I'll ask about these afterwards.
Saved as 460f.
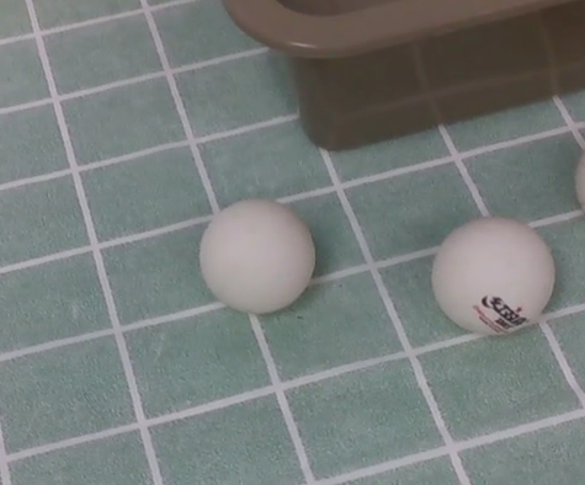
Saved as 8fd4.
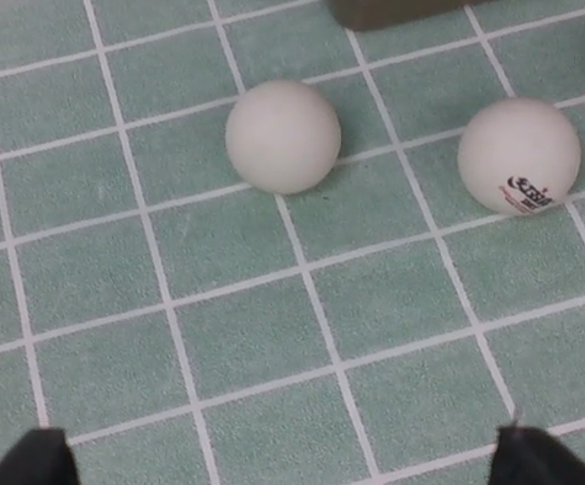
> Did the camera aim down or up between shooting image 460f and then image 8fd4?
Down
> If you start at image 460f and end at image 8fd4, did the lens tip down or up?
Down
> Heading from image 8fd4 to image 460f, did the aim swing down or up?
Up
